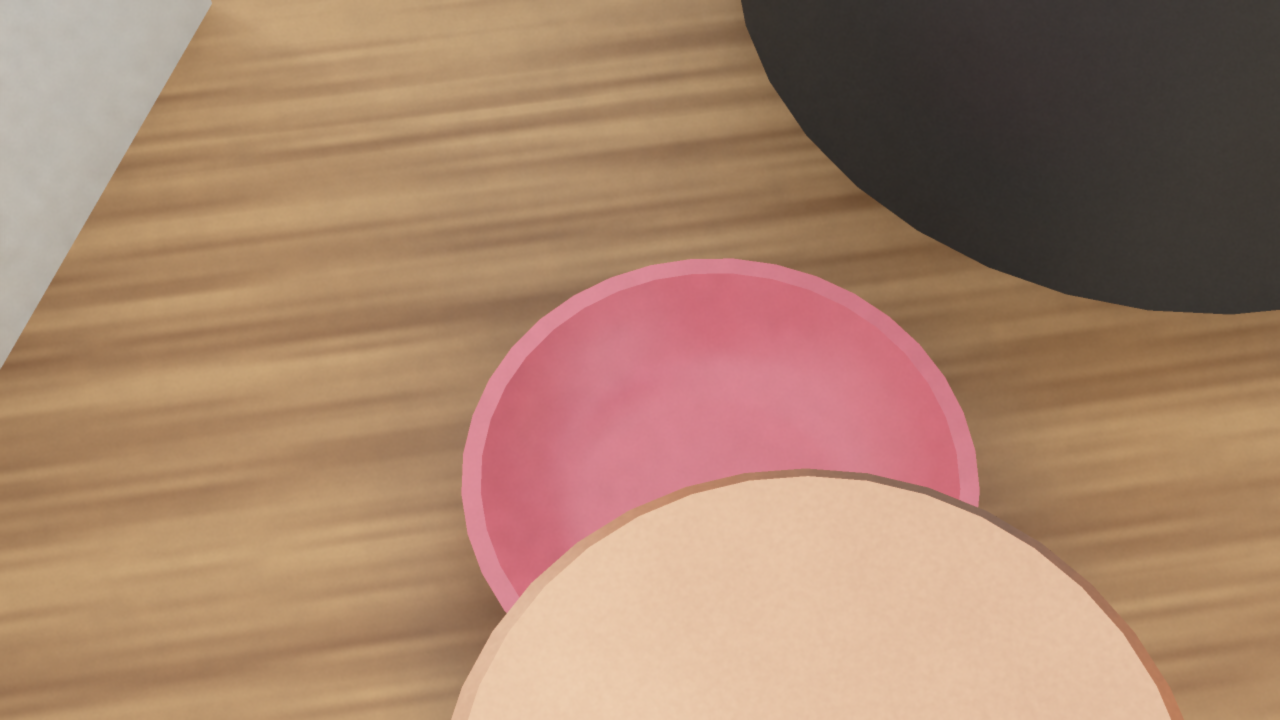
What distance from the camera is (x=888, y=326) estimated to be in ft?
1.07

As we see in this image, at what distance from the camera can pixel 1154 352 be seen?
34.5cm

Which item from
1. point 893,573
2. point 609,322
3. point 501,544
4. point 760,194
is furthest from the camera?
point 760,194

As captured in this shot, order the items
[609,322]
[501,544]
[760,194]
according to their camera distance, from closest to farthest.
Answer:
[501,544] < [609,322] < [760,194]

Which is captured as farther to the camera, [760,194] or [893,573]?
[760,194]

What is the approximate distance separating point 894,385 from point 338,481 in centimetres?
9.3

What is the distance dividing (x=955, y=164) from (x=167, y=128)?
0.476ft

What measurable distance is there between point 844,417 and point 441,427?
6.8 centimetres

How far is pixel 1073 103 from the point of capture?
1.011 feet

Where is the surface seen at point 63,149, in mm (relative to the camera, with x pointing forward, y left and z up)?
(343, 99, 36)

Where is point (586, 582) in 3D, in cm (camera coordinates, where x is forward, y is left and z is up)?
(20.6, 0.6, -2.3)

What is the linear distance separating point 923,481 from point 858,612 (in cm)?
11.7

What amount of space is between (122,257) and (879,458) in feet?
0.46

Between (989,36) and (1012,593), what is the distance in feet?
0.41

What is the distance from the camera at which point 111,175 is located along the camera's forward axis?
1.193ft

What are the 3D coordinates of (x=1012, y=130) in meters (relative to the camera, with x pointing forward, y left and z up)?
(0.320, -0.060, 0.037)

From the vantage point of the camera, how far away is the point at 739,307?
0.33 metres

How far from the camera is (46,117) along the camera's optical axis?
33.4 cm

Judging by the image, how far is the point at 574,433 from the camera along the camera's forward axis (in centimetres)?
32.9

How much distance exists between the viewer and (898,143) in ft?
1.12

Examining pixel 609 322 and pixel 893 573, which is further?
pixel 609 322

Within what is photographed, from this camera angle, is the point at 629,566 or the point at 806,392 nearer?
the point at 629,566

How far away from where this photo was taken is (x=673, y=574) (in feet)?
0.68
